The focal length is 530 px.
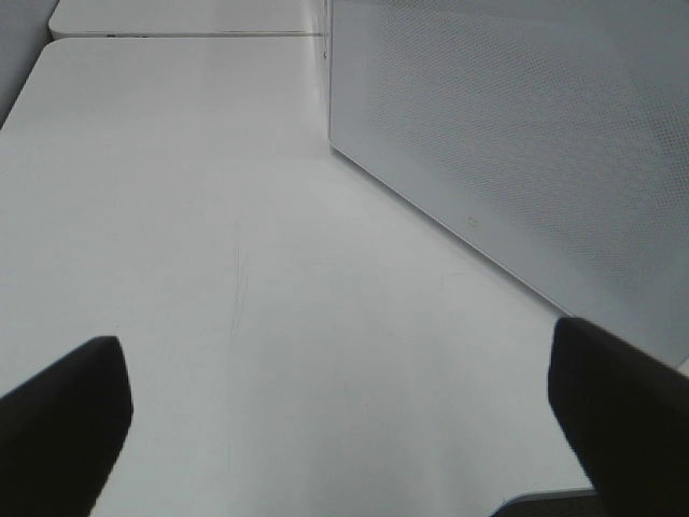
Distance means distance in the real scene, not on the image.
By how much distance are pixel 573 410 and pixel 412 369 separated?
0.907ft

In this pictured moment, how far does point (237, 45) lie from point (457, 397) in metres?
0.496

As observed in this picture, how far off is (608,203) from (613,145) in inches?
1.48

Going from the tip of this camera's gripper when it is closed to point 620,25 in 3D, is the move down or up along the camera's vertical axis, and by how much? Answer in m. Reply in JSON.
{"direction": "up", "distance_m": 0.135}

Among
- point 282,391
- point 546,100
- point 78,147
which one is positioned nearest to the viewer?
point 546,100

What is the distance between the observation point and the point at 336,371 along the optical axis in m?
0.380

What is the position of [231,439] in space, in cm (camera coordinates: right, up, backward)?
(-7.2, -13.3, -34.8)

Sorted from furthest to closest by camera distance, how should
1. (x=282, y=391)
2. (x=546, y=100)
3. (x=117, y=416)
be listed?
1. (x=282, y=391)
2. (x=546, y=100)
3. (x=117, y=416)

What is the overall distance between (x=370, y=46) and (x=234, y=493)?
0.326 metres

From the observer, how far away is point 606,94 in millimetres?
288

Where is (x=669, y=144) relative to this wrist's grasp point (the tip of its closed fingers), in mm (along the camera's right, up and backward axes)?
(167, 78, -154)

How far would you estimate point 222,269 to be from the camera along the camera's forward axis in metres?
0.437

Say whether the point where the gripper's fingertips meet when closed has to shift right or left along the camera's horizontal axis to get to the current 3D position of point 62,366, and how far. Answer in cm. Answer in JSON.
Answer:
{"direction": "left", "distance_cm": 5.3}

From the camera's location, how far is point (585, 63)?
0.947 ft

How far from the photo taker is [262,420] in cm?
35.7

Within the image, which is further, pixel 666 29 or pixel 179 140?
pixel 179 140

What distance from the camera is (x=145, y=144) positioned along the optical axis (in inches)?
21.14

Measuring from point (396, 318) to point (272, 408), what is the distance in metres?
0.115

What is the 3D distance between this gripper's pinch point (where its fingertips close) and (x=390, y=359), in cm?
27.6

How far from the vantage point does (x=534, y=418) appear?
363mm

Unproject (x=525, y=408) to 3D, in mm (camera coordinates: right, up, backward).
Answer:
(126, -119, -367)

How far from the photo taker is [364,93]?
0.447 m

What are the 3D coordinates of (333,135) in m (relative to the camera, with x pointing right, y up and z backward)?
(-0.009, 0.097, -0.516)

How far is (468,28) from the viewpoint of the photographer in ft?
1.099

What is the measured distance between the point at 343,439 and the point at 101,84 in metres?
0.478

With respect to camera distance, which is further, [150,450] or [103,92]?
[103,92]

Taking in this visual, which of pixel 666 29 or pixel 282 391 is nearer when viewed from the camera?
pixel 666 29
